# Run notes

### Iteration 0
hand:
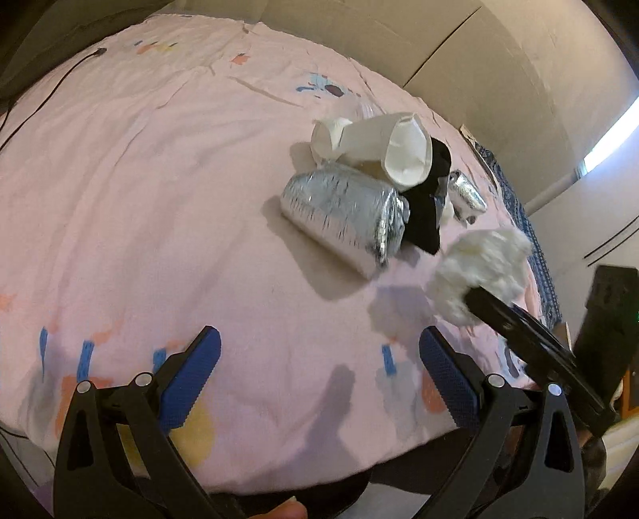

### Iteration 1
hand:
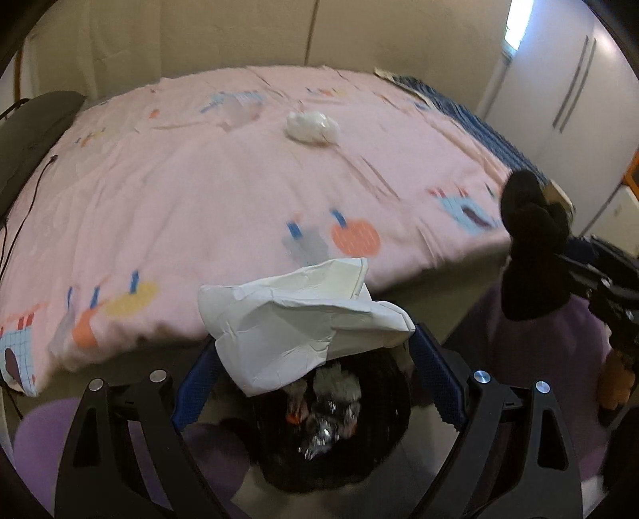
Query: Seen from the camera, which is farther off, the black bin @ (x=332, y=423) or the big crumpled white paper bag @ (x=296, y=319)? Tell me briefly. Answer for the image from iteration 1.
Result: Probably the black bin.
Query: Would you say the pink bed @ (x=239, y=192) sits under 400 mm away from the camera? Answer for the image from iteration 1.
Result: yes
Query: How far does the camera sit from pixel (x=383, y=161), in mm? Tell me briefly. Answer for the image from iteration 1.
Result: Approximately 321 mm.
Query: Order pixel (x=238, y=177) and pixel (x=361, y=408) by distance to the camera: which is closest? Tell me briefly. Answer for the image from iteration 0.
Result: Pixel (x=361, y=408) is nearer the lens.
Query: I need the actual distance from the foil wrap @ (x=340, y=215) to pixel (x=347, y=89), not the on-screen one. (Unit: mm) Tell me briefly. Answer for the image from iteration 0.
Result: Roughly 388 mm in a straight line.
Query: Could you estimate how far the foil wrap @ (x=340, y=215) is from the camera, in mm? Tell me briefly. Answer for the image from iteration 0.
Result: 150 mm from the camera.
